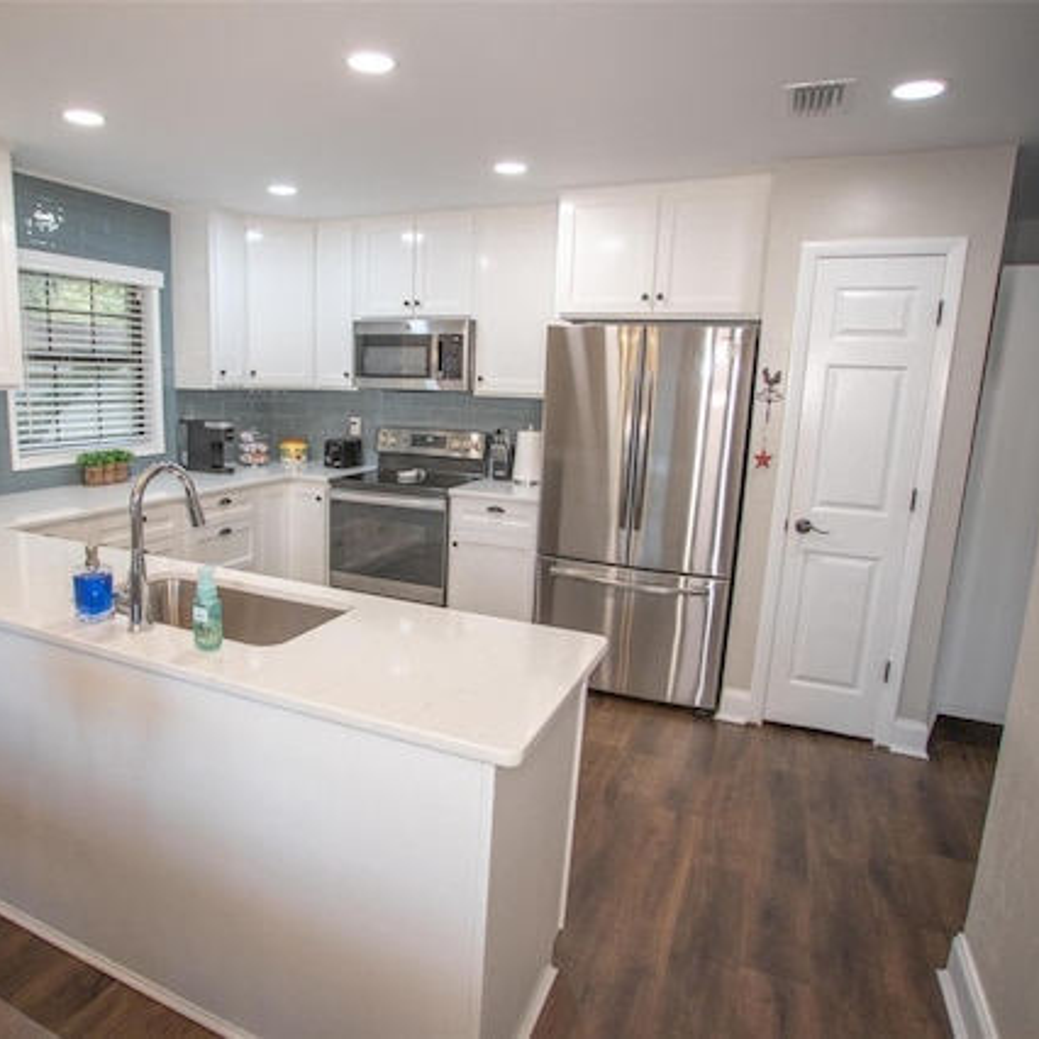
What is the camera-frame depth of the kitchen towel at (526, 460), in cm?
421.5
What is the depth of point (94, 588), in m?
1.770
